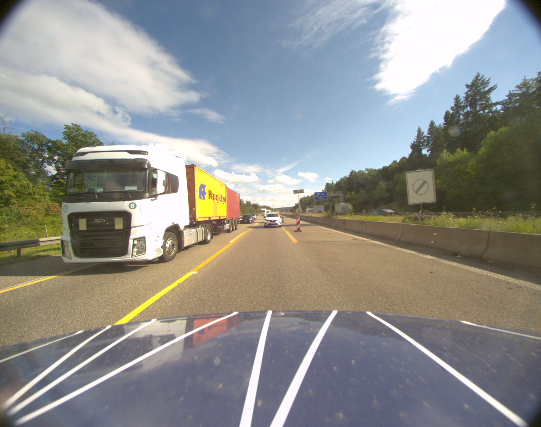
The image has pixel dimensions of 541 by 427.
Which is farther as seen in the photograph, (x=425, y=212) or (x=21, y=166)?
(x=21, y=166)

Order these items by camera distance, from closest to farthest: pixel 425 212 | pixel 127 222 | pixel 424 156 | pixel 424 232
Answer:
1. pixel 127 222
2. pixel 424 232
3. pixel 425 212
4. pixel 424 156

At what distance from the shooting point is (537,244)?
452cm

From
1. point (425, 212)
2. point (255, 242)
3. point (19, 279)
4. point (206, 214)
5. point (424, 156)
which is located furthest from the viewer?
point (424, 156)

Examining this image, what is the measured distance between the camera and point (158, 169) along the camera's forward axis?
19.8 feet

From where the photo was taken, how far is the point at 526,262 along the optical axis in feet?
15.3

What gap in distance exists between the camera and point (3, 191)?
2446cm

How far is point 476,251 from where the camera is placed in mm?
5830

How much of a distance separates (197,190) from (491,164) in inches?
1300

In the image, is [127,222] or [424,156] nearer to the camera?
[127,222]

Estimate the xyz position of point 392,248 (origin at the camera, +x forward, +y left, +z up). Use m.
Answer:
(8.06, -5.07, -1.48)

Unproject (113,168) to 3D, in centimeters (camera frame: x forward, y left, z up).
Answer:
(523, 428, 123)

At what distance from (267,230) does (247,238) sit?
15.9ft

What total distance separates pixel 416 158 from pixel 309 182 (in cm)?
8788

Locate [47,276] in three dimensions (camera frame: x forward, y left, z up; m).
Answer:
(5.59, 6.53, -1.85)

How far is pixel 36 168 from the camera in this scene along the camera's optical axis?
173 ft

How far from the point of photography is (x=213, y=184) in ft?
37.4

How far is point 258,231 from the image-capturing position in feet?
55.6

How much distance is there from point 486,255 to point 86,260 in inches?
442

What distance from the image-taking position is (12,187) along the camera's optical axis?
76.6 feet

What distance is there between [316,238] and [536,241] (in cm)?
818

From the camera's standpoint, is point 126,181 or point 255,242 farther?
point 255,242

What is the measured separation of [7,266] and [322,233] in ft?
49.2
